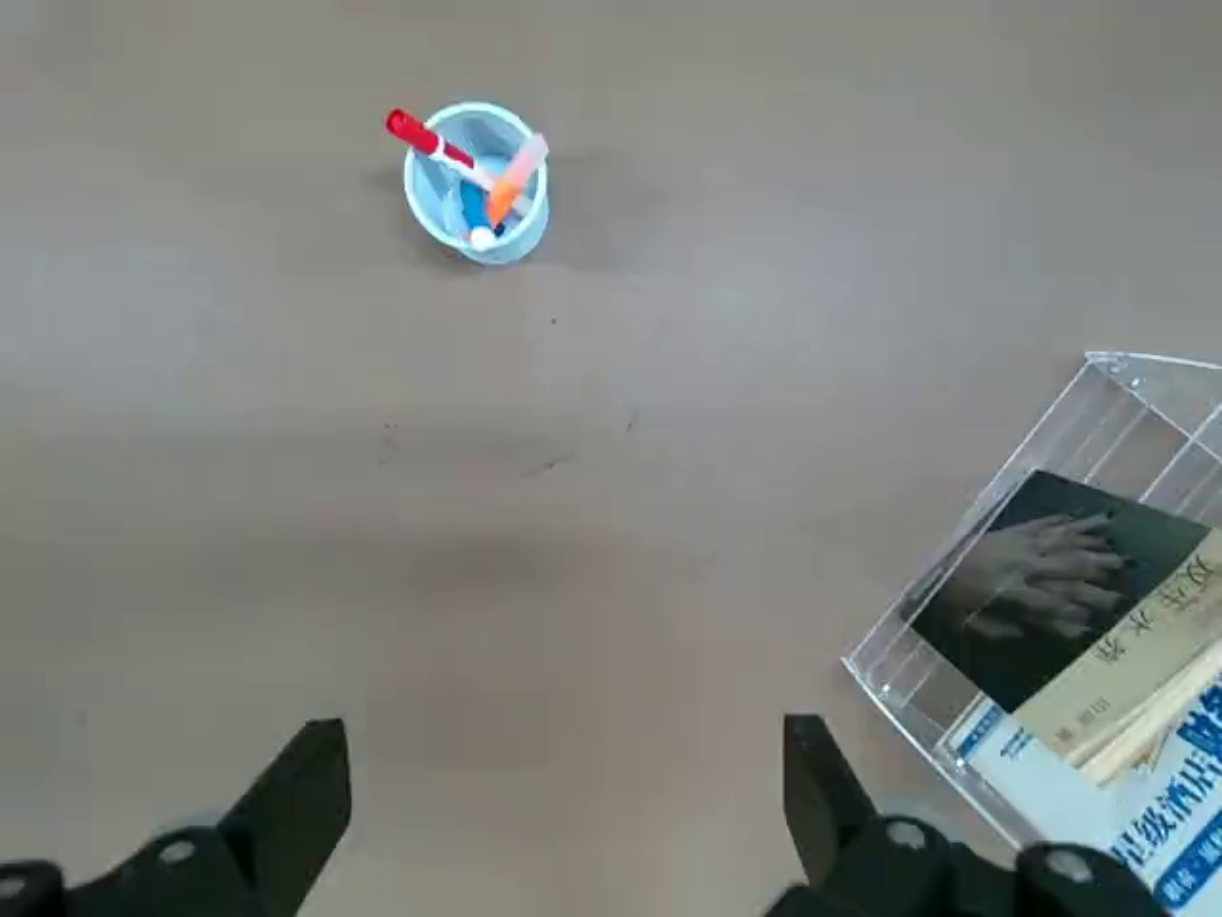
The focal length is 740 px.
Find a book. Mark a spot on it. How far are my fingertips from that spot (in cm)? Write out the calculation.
Where the fingertips would meet: at (573, 721), depth ≈ 15.6 cm
Book: at (1075, 606), depth ≈ 47.1 cm
Ahead = object depth - fingertip depth = 47.1 - 15.6 = 31.5 cm
Right of the fingertips ≈ 30.6 cm
Down from the fingertips ≈ 3.8 cm
Distance = sqrt(ahead^2 + right^2 + down^2) = sqrt(31.5^2 + 30.6^2 + 3.8^2) = 44.1 cm
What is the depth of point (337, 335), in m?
0.576
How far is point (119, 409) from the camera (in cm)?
58.4
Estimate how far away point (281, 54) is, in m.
0.549
